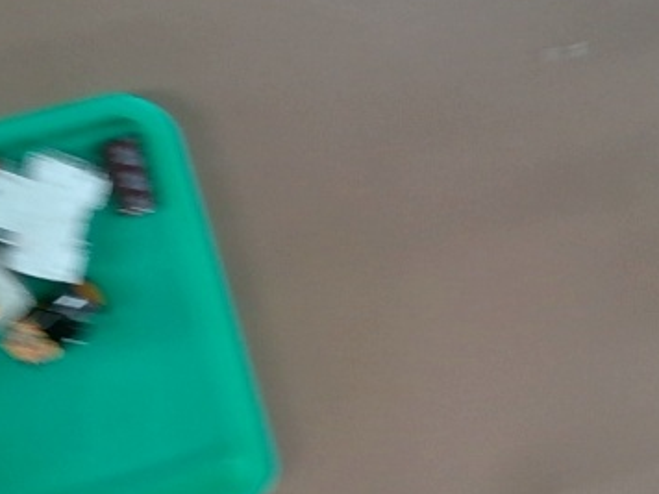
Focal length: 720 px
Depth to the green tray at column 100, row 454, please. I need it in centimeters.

approximately 55.2 cm

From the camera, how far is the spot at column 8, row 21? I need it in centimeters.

approximately 45.1 cm

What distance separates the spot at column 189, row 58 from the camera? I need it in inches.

approximately 19.0 in

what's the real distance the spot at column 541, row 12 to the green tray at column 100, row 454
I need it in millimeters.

approximately 470 mm

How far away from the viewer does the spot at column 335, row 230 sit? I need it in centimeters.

approximately 54.4 cm

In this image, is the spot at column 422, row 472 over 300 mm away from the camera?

yes

